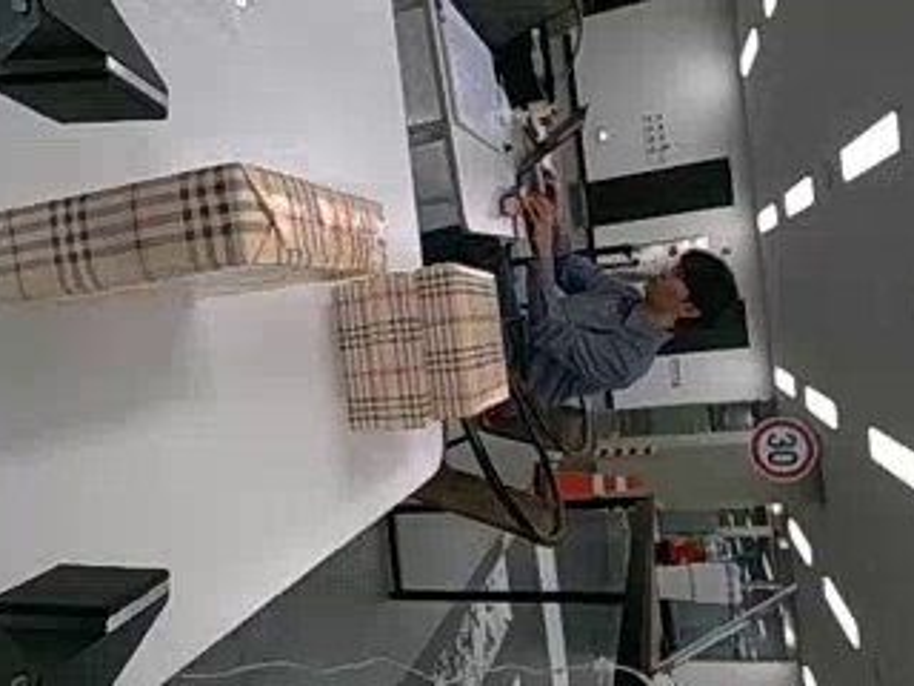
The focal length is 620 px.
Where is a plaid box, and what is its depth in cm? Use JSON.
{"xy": [421, 335], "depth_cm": 41.6}
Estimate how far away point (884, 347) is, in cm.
488.0
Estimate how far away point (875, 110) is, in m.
4.57
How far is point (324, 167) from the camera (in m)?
0.46
